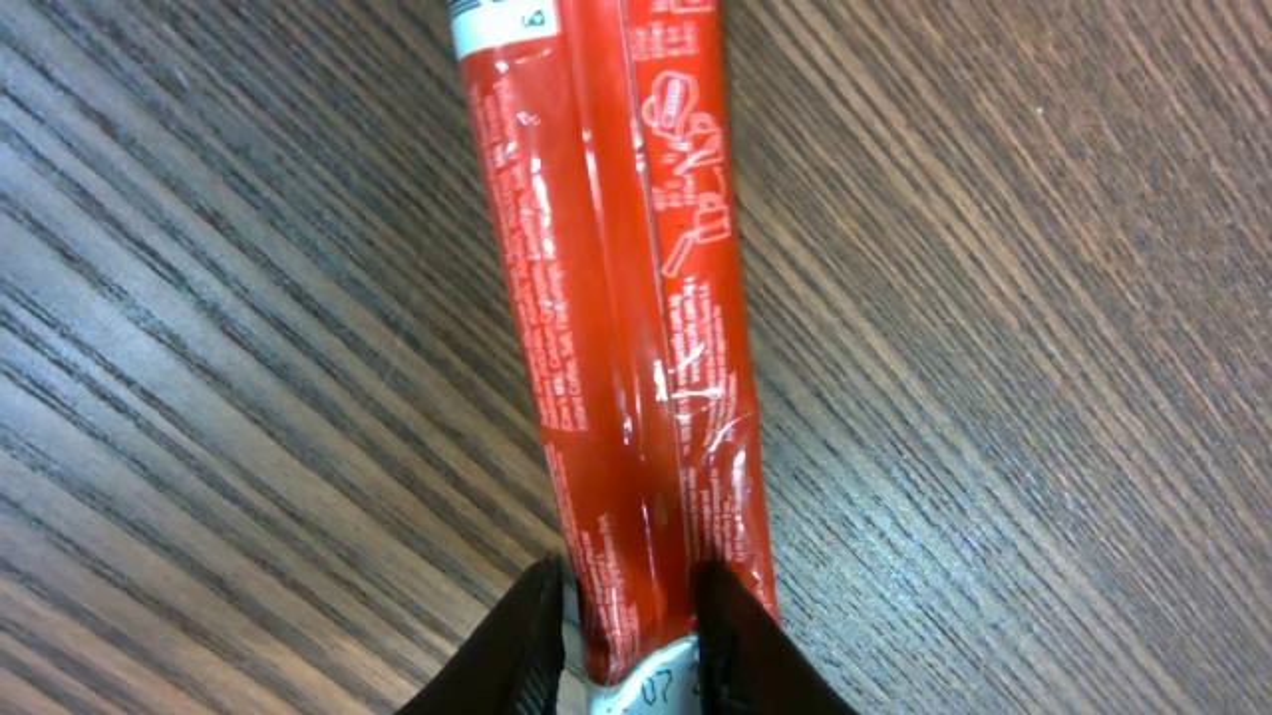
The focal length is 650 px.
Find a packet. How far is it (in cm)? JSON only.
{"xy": [593, 72], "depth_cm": 7.1}
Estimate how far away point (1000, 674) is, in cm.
10.5
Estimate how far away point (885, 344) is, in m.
0.090
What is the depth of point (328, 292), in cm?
8.5
